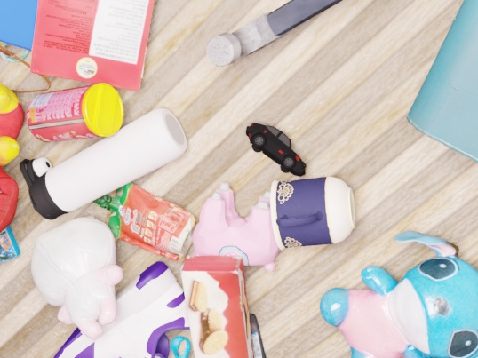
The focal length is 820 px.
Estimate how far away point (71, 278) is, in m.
1.038
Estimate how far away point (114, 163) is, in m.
1.047
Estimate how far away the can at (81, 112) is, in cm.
105.4
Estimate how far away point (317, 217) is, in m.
0.928
